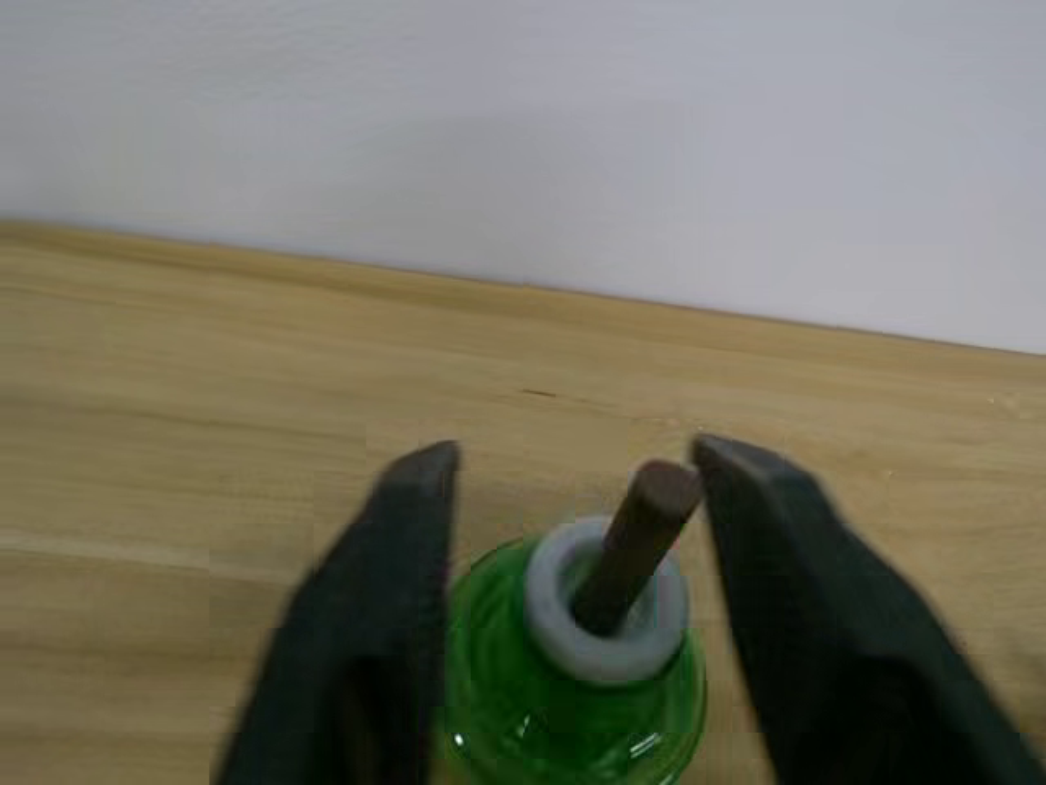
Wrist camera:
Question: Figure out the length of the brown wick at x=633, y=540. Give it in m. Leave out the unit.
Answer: 0.024

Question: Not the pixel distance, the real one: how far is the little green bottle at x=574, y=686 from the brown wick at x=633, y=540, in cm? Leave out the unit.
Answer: 2.0

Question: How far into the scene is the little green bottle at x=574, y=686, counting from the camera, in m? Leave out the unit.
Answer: 0.080

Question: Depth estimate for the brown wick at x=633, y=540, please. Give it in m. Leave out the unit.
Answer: 0.084

